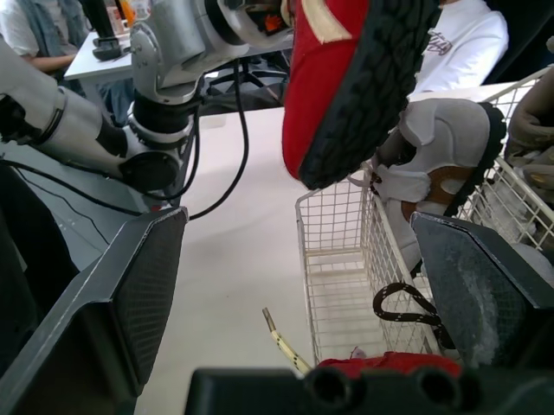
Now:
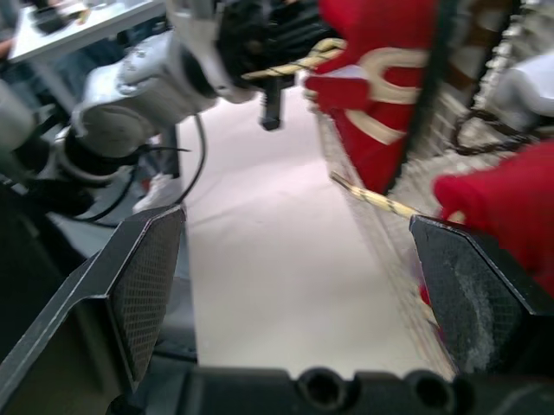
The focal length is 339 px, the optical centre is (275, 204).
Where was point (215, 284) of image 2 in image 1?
[172, 349]
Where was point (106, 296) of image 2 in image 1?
on the gripper
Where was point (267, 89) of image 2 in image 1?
moved
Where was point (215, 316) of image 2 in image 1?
[162, 383]
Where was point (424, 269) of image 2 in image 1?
on the gripper
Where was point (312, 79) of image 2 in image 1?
moved
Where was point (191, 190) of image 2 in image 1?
hidden
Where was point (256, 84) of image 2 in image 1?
moved
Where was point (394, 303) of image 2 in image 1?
out of view
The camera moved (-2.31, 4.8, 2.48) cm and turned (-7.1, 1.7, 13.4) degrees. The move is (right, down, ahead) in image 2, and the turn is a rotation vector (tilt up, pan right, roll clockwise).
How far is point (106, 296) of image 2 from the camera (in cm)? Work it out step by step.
In image 1: it moves with the camera, so can't triangulate
Estimated depth ≈ 5.9 cm
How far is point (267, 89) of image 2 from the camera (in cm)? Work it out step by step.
In image 1: it moved, so can't triangulate
Estimated depth ≈ 21.3 cm
